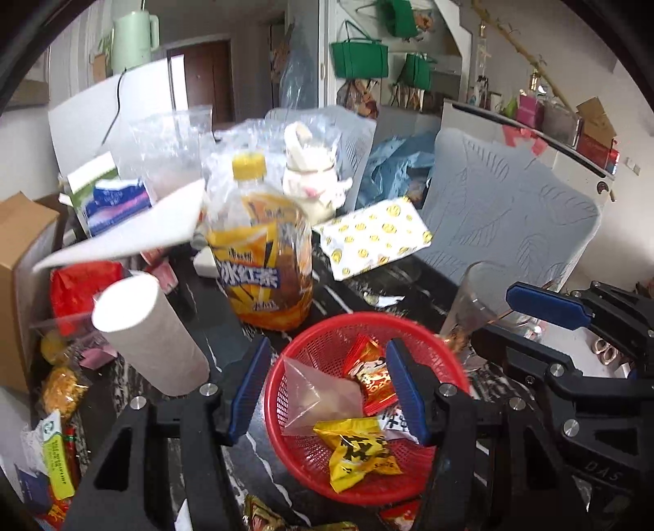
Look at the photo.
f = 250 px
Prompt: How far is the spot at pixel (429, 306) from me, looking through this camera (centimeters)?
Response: 33

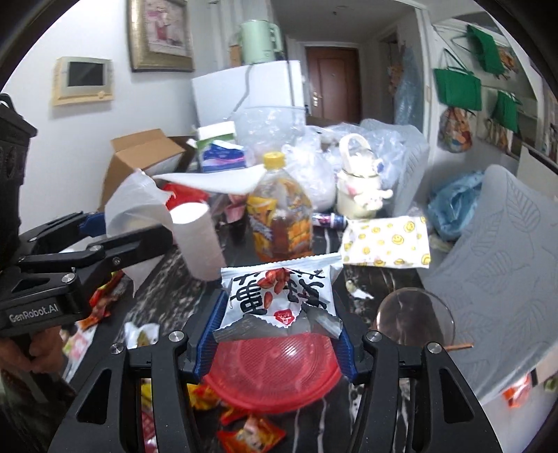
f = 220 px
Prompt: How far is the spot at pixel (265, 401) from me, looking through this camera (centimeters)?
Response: 17

